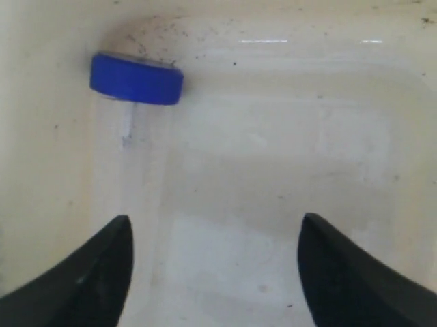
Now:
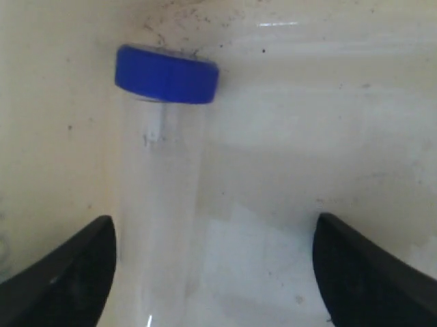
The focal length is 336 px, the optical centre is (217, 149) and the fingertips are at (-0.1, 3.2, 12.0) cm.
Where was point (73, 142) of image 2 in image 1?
[59, 142]
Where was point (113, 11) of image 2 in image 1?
[101, 23]
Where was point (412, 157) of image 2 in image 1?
[359, 159]
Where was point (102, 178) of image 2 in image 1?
[82, 176]
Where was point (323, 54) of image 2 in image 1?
[284, 68]
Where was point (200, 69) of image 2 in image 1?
[166, 76]
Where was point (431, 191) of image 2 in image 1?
[375, 187]
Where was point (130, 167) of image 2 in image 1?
[103, 165]
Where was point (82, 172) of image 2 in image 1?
[65, 170]
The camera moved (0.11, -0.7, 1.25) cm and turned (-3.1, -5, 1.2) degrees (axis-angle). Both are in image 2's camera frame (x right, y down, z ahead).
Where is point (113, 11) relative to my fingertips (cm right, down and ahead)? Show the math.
In image 1: (101, 23)
Lens distortion: small
Corrected for the turn = (101, 23) rotated by (3.1, 5, -1.2) degrees = (128, 8)
Disparity in x = 128 - 113 = 15 px
Pixels from centre = 128 - 217 = -89 px
Depth = (focal length * move right - pixels from centre * move ahead) / disparity = (336 * 0.11 - (-89) * 1.25) / 15 = (36.96 - (-111.25)) / 15 = 148.21 / 15 = 9.9 cm
Right of the camera = (x - centre x) * depth / focal length = (113 - 217) * 9.9 / 336 = -3.1 cm
Down from the camera = (y - centre y) * depth / focal length = (11 - 149) * 9.9 / 336 = -4.1 cm
From the fingertips = (right, down, depth) - fingertips = (-3.1, -4.1, 9.9) - (-0.1, 3.2, 12.0) = (-3.0, -7.3, -2.1) cm
Between the fingers? no
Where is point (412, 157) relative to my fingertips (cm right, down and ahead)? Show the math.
In image 1: (359, 159)
Lens distortion: small
Corrected for the turn = (359, 159) rotated by (3.1, 5, -1.2) degrees = (395, 137)
Disparity in y = 137 - 157 = -20 px
Pixels from centre = 137 - 149 = -12 px
Depth = (focal length * move down - pixels from centre * move ahead) / disparity = (336 * (-0.7) - (-12) * 1.25) / (-20) = (-235.2 - (-15)) / (-20) = -220.2 / (-20) = 11.0 cm
Right of the camera = (x - centre x) * depth / focal length = (412 - 217) * 11.0 / 336 = 6.4 cm
Down from the camera = (y - centre y) * depth / focal length = (157 - 149) * 11.0 / 336 = 0.3 cm
From the fingertips = (right, down, depth) - fingertips = (6.4, 0.3, 11.0) - (-0.1, 3.2, 12.0) = (6.5, -2.9, -1.0) cm
Between the fingers? no
